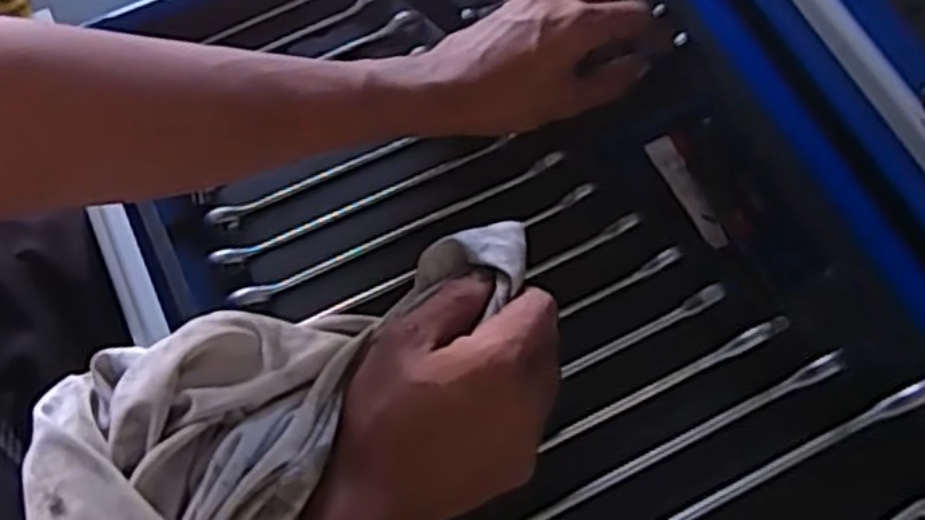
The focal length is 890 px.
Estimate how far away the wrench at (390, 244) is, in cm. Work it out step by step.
Edges: (230, 304), (579, 171)
Physical span across the view ≈ 21.9 cm
Span in pixels = √((579 − 230)² + (304 − 171)²) = 373 px
Depth = focal length × physical span / span in pixels = 890 × 21.9 / 373 = 52.3 cm
